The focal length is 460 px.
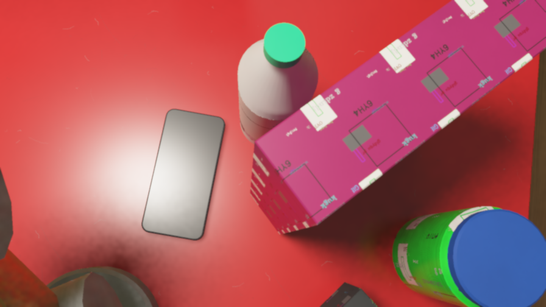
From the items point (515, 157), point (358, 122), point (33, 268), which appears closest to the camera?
point (358, 122)

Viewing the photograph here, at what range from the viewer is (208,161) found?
52.0 centimetres

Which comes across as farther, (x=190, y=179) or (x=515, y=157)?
(x=515, y=157)

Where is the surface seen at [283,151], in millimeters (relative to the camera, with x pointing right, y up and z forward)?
(6, 1, 250)

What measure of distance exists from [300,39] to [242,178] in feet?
0.753

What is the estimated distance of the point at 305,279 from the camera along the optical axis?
509 mm

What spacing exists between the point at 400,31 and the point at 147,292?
42.3 cm

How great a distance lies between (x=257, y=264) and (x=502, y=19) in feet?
1.136

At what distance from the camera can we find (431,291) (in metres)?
0.437

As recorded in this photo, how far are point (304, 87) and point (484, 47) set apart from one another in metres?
0.146

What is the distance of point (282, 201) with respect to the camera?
1.020 feet

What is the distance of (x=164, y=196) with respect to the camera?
0.509 metres

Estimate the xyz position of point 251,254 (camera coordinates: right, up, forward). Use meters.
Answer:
(-0.023, -0.112, 0.511)

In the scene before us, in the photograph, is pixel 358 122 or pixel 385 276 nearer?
pixel 358 122

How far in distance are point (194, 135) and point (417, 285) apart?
0.288 meters

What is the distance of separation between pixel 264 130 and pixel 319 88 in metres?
0.132

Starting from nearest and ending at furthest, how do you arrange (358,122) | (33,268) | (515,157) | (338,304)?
(358,122) < (338,304) < (33,268) < (515,157)

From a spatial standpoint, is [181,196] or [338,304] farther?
[181,196]

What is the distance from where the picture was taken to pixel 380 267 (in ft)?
1.694

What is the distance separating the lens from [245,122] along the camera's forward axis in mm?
473

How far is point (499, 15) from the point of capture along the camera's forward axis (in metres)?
0.273

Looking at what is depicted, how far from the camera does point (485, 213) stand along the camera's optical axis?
378 millimetres

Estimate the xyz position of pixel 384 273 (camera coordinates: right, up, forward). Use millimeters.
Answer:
(124, -135, 515)
